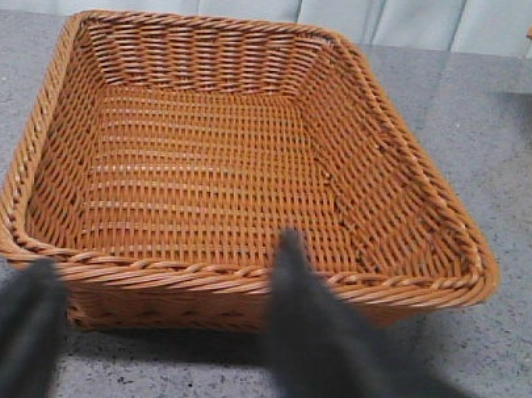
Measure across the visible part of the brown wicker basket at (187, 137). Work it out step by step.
Real size ~ 24.5 cm
Edge pixels: (9, 168), (438, 175)
Apparent size = sqrt((438 - 9)**2 + (175 - 168)**2) = 429 px
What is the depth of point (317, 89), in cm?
54.6
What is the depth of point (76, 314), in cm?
32.2
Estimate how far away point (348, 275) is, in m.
0.292
